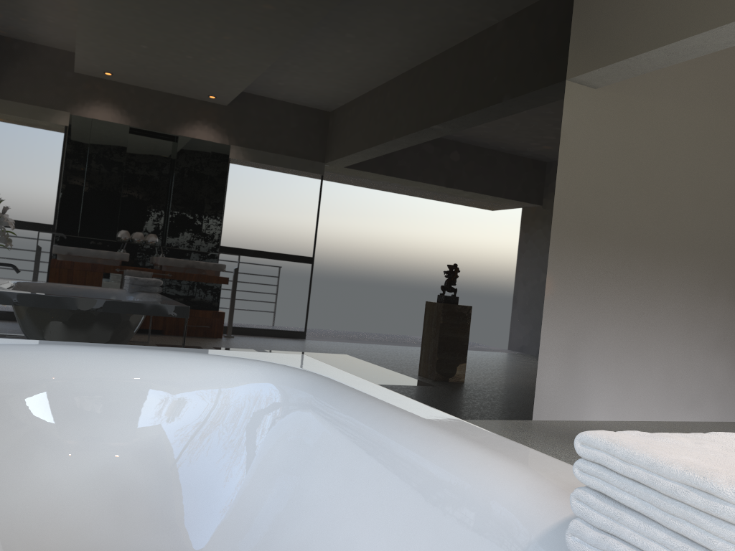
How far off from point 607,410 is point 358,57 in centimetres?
298

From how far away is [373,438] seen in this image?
1.36 meters

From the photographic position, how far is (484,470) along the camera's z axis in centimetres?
106

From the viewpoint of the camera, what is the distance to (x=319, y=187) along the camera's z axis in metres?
3.57

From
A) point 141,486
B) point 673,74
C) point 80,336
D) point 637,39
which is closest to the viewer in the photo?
point 141,486

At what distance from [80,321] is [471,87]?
2.64m

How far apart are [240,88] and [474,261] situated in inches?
69.1

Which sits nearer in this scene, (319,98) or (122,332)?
(122,332)

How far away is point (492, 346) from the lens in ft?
13.5

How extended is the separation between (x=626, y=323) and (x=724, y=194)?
4.72 feet

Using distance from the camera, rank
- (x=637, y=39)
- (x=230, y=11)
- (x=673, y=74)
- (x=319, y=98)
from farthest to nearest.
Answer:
(x=673, y=74) → (x=637, y=39) → (x=319, y=98) → (x=230, y=11)

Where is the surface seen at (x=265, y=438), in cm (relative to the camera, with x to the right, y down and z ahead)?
(-28, 47, 178)

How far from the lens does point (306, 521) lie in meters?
1.42

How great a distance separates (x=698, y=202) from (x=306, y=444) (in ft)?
14.4

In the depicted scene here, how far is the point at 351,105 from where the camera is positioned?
12.0 ft

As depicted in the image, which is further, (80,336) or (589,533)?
(80,336)

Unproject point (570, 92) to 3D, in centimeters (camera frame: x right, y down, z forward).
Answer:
(139, -120, 435)

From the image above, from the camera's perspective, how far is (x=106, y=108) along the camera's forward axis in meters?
3.09

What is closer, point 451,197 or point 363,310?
point 363,310

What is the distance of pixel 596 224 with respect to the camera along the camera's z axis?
4474 mm

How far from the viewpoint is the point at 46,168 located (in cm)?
298

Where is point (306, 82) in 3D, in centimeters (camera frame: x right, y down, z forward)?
(-34, -104, 353)

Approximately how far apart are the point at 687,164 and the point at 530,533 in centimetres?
470
